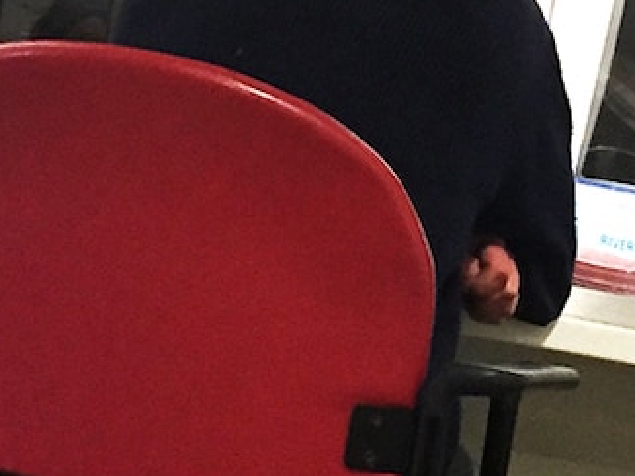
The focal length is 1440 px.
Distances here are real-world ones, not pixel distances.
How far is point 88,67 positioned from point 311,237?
0.60 ft

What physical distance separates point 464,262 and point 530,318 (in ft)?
0.87

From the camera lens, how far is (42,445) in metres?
0.96

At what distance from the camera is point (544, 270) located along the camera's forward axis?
1.43 m

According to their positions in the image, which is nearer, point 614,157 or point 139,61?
point 139,61

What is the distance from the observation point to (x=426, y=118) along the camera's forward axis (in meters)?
1.19

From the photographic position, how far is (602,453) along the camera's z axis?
75.8 inches

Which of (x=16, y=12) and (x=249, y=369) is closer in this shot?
(x=249, y=369)

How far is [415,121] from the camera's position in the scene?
1187 millimetres

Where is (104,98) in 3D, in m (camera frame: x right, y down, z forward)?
(-0.14, -0.09, 0.94)

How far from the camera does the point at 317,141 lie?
3.06ft

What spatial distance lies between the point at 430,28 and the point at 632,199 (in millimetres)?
1114

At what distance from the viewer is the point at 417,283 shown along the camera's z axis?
96 centimetres

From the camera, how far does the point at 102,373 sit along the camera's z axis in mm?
952

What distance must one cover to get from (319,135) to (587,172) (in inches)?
43.4

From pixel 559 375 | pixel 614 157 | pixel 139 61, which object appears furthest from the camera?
pixel 614 157

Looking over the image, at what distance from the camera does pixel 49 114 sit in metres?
0.95

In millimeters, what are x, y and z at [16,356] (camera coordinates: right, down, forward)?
(-203, 80, 965)

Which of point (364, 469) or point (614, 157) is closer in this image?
point (364, 469)

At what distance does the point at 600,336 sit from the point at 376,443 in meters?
0.70

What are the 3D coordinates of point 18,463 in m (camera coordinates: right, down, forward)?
(-0.20, 0.15, 0.97)

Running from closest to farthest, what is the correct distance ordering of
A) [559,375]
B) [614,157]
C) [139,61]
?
1. [139,61]
2. [559,375]
3. [614,157]

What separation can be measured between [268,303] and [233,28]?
35cm
